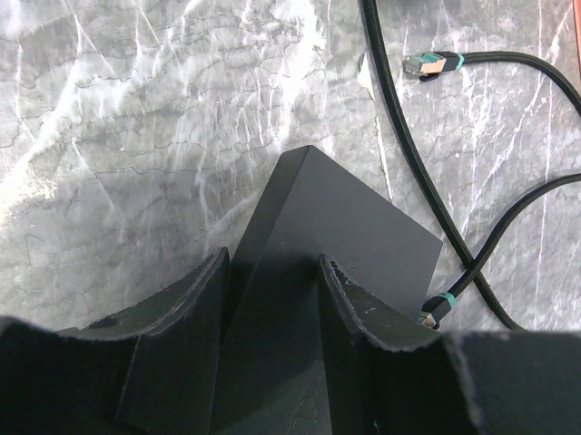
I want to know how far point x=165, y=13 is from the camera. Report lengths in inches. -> 5.6
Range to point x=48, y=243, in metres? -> 0.124
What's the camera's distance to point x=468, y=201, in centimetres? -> 24.6
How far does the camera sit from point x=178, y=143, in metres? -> 0.146
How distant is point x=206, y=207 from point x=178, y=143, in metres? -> 0.029
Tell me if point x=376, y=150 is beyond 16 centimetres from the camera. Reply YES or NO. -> YES
